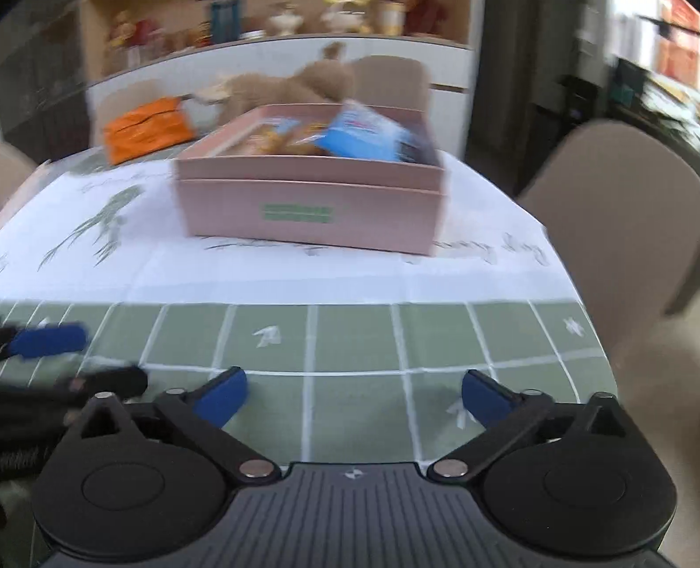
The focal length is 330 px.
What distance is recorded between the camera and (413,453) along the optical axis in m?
0.13

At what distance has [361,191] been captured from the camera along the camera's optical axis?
200mm

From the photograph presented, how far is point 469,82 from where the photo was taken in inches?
42.74

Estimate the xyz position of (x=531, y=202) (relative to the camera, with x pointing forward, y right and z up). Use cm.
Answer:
(64.0, 40.4, 18.6)

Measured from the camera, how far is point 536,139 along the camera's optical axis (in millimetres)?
1720

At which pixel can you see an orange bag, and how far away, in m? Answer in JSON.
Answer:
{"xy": [147, 127], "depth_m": 0.414}

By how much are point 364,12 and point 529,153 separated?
4.593ft

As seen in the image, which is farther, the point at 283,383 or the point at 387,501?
the point at 283,383

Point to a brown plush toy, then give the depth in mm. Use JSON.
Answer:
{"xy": [284, 92], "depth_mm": 425}

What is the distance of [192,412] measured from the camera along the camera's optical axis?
0.240 feet

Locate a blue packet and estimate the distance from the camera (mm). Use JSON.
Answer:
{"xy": [363, 134], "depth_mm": 227}

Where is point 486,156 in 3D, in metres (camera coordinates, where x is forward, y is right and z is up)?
(2.597, 1.207, 1.144)

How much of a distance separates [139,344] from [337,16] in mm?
1401

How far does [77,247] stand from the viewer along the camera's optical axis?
0.788 feet

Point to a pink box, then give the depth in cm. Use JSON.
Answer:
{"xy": [315, 209], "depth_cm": 21.6}

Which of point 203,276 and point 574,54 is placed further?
point 574,54

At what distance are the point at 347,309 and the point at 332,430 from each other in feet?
0.24

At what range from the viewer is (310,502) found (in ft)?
0.15

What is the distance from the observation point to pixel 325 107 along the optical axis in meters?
0.36

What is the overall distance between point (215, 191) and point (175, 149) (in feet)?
1.04

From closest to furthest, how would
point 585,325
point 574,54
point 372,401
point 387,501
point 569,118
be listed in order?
point 387,501 < point 372,401 < point 585,325 < point 569,118 < point 574,54
